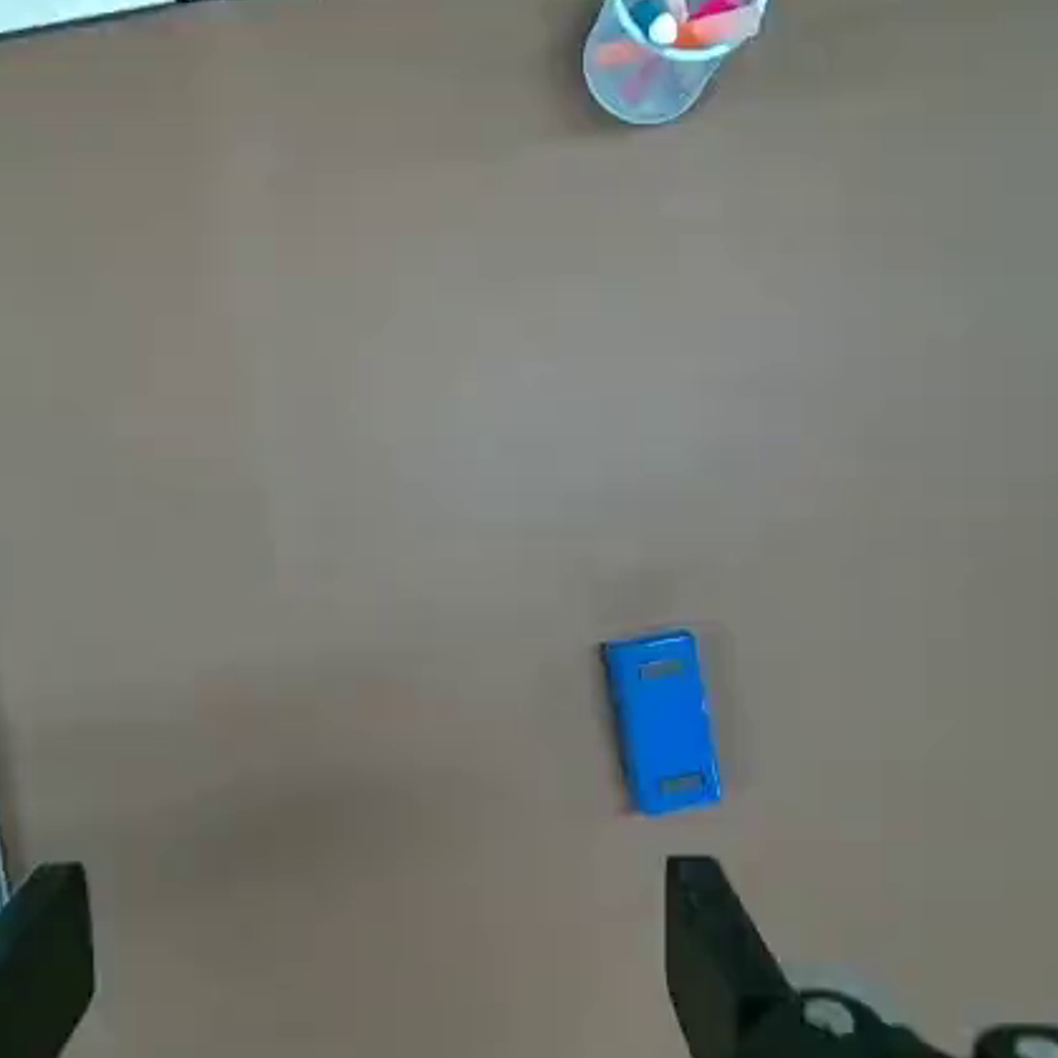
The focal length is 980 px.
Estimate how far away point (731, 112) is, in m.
0.634
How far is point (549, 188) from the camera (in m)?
0.632
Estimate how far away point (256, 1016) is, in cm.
63.0
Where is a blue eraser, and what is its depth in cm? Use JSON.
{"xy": [652, 670], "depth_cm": 60.0}
